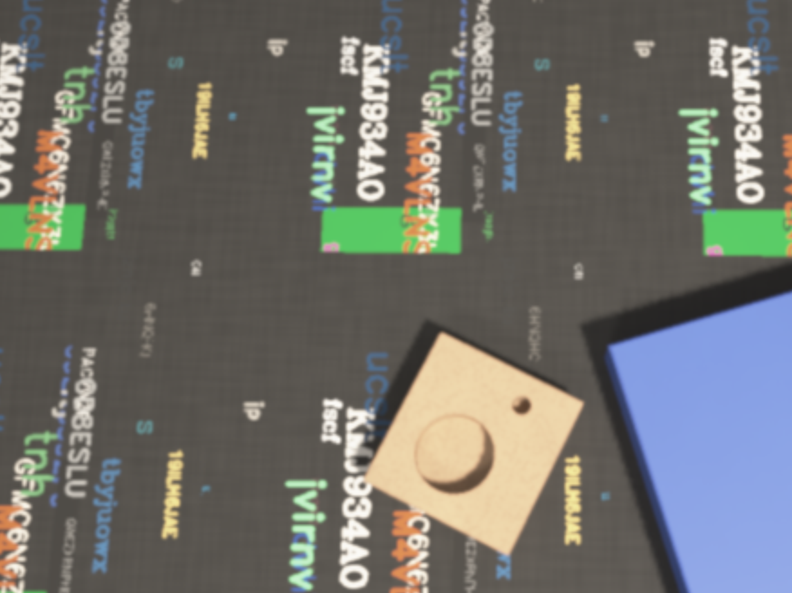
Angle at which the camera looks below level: 75°
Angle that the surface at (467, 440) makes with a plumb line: 90°
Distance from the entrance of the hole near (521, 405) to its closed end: 0.9 centimetres
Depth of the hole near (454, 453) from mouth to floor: 1.1 centimetres
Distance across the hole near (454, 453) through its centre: 3.0 centimetres
